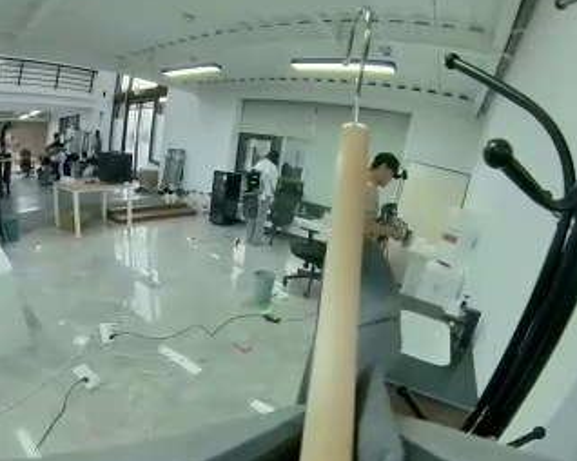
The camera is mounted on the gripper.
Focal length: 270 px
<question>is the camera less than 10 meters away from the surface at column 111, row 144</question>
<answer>Yep.</answer>
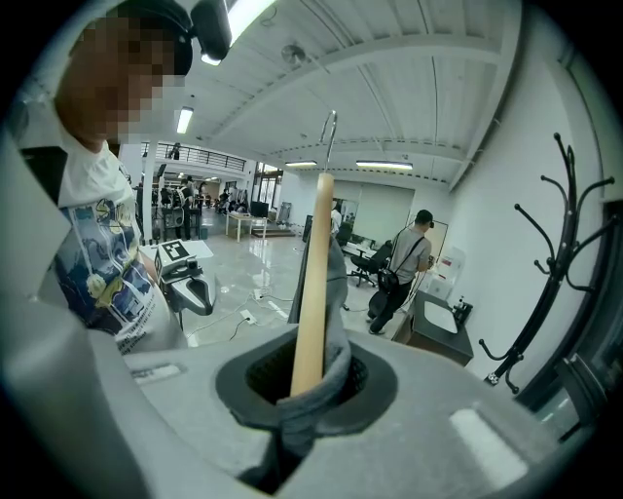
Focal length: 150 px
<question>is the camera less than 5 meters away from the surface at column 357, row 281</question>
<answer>Yep.</answer>
